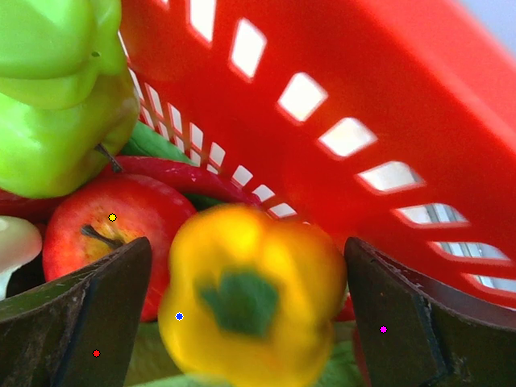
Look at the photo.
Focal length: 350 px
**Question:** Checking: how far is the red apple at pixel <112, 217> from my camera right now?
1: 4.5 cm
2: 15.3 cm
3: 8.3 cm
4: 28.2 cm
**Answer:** 2

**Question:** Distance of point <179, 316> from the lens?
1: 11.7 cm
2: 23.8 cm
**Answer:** 1

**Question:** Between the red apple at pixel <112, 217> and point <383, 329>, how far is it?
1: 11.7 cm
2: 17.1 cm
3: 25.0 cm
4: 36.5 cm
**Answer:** 1

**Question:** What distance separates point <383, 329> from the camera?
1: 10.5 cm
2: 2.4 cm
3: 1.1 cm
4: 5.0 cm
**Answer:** 1

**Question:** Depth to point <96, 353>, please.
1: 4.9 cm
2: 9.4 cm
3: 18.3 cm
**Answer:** 2

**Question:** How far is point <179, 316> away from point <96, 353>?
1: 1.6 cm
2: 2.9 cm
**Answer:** 2

